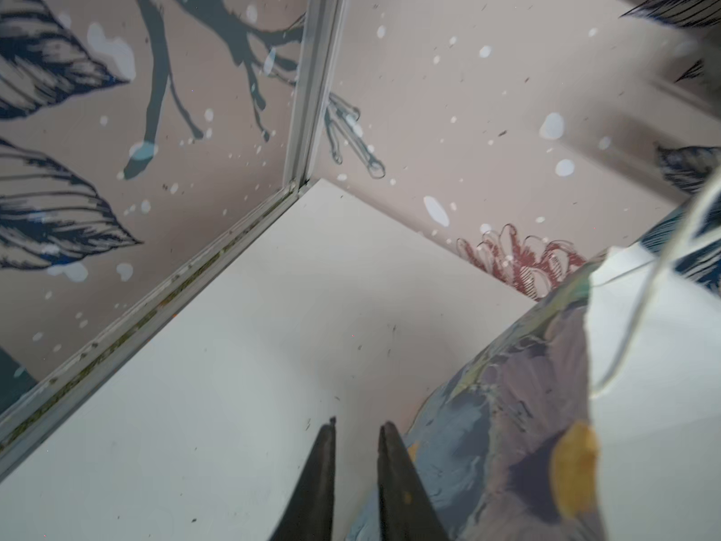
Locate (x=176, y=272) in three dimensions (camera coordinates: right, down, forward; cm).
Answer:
(-26.1, 0.2, 42.7)

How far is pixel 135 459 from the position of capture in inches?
10.31

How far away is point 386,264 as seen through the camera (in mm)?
503

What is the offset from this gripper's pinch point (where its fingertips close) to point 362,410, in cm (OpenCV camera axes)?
(0.4, 10.0, 25.2)

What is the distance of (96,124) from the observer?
0.798 ft

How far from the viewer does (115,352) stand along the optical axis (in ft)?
1.12

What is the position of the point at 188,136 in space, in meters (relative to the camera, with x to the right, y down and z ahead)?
(-0.192, -0.141, 0.334)

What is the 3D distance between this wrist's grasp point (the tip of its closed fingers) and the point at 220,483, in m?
0.25

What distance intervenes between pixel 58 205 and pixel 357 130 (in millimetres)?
413

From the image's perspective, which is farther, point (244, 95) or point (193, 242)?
point (193, 242)

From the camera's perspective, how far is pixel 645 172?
418 millimetres

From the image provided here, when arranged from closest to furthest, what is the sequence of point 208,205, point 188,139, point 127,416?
point 127,416 → point 188,139 → point 208,205

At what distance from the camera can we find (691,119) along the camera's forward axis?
371 mm

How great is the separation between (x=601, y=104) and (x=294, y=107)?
1.439ft

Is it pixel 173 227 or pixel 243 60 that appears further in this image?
pixel 173 227

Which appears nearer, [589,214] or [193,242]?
[193,242]

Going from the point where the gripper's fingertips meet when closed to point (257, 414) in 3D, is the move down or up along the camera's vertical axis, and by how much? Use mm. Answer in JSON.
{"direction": "down", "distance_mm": 88}

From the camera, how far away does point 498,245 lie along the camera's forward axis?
552 millimetres

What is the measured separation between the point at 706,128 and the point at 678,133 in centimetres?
2.5

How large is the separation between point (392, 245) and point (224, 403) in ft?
1.12

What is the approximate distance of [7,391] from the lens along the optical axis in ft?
0.93

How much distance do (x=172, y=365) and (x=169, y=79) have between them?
26.4cm

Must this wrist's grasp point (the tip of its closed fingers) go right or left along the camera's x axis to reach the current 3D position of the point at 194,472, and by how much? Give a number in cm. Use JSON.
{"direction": "left", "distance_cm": 14.5}

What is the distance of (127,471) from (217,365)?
0.344ft

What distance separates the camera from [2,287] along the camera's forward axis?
23.8cm

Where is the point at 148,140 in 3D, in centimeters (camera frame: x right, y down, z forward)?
(-20.8, -12.0, 29.2)

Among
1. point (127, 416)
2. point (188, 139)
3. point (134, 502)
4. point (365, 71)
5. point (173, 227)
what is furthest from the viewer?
point (365, 71)
